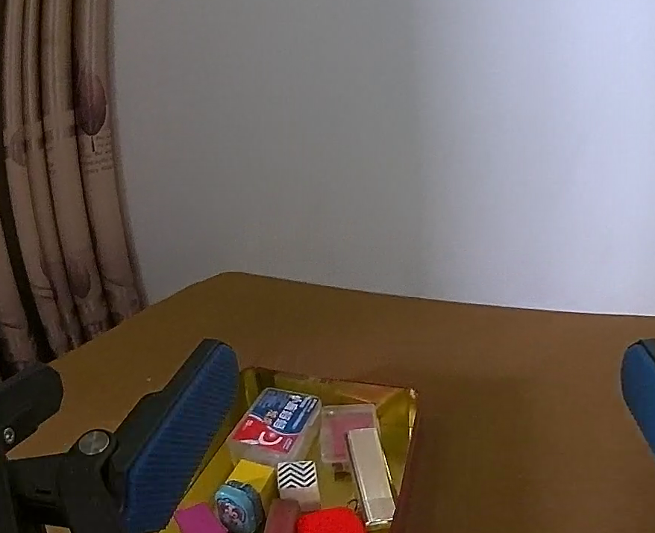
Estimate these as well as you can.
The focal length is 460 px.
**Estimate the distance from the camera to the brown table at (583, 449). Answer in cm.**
About 34.5 cm.

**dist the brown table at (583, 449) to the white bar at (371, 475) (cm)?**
About 19.1 cm.

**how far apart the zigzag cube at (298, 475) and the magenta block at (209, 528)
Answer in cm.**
About 8.4 cm.

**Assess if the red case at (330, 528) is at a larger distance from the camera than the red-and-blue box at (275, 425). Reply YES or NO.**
NO.

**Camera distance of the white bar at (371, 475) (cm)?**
About 33.2 cm.

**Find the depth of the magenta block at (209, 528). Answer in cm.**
About 29.5 cm.

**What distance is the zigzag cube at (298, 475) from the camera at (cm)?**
About 33.6 cm.

